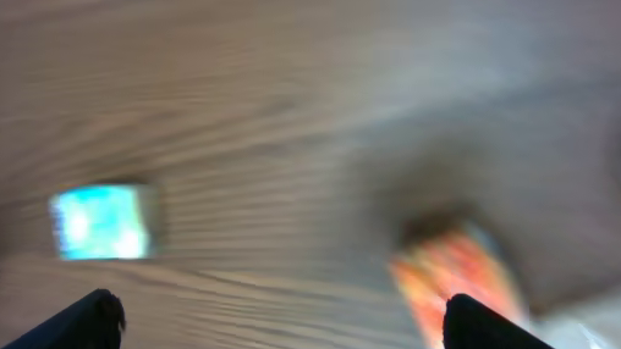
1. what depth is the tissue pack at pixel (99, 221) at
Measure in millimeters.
approx. 279 millimeters
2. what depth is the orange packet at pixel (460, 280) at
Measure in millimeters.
approx. 212 millimeters
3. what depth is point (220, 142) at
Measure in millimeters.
approx. 276 millimeters
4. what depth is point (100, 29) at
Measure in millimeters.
approx. 299 millimeters
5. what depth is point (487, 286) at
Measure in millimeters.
approx. 208 millimeters
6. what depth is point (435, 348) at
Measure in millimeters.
approx. 220 millimeters
